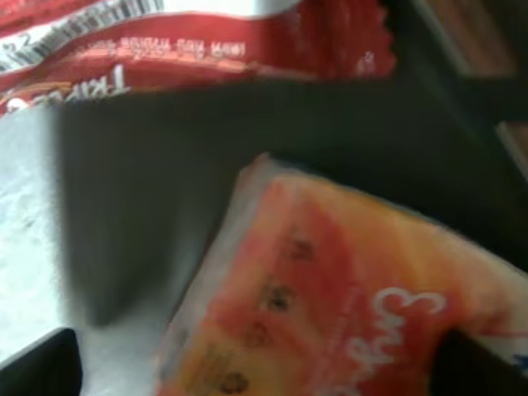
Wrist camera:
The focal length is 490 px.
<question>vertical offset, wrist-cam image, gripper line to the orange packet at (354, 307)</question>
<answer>up: 17 mm</answer>
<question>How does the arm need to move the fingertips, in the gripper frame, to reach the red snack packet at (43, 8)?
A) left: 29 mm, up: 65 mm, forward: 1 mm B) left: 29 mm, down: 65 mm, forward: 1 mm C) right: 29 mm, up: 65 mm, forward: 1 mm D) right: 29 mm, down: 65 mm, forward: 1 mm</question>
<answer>A</answer>
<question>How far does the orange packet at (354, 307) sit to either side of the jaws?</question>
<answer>right: 18 mm</answer>
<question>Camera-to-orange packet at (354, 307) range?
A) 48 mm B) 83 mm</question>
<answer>B</answer>
